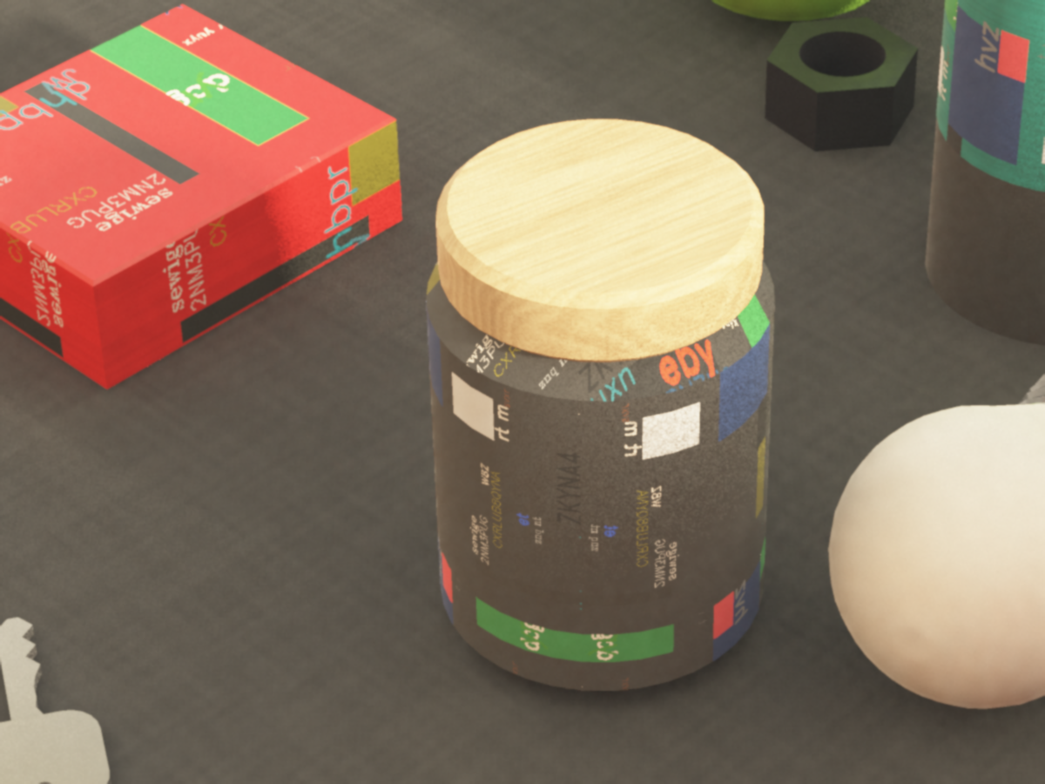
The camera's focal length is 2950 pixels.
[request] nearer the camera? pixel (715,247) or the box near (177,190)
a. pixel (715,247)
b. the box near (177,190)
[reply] a.
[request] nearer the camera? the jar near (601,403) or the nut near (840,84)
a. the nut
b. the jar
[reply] b.
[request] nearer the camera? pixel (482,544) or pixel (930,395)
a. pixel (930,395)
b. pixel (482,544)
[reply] b.
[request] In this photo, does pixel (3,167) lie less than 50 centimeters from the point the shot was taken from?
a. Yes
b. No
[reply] b.
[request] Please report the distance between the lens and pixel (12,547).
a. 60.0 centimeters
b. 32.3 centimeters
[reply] a.
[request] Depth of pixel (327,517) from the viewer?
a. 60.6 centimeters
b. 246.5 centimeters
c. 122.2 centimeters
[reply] a.
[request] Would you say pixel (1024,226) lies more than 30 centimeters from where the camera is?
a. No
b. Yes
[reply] b.
